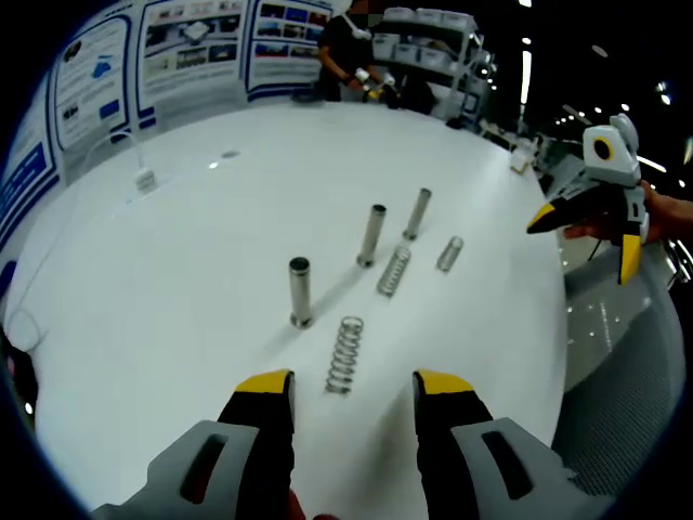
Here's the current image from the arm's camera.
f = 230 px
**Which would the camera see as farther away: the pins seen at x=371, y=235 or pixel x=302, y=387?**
the pins seen at x=371, y=235

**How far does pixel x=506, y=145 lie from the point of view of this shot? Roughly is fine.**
151 in

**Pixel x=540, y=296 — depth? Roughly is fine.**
8 in

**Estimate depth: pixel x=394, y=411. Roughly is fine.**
5 in

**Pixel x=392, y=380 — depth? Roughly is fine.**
5 in

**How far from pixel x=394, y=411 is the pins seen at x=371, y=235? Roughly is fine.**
5 in

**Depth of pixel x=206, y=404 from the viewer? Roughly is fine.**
4 in

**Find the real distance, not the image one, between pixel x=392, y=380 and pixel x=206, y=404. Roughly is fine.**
5 in

